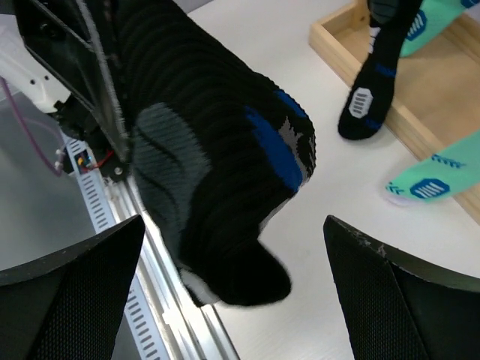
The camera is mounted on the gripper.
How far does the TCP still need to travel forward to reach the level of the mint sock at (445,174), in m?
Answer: roughly 0.180 m
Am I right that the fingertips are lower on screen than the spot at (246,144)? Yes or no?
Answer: yes
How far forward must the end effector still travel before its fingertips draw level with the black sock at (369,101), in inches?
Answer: roughly 13.3 in
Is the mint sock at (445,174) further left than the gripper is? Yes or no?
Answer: no
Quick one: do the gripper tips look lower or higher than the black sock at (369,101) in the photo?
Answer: lower
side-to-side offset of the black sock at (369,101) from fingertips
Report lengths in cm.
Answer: right: 22.2 cm
